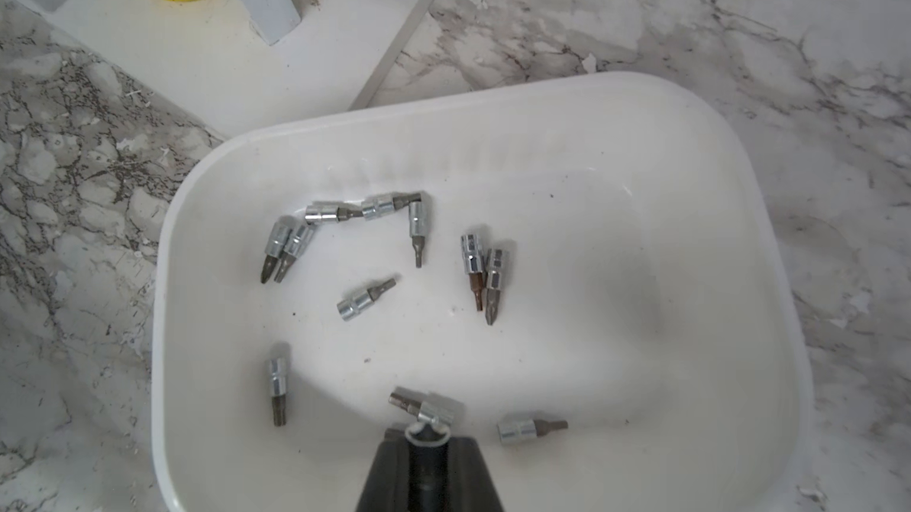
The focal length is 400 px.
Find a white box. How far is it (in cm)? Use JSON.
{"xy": [646, 287], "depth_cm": 20.9}
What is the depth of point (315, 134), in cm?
18.2
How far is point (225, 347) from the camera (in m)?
0.196
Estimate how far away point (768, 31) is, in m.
0.234
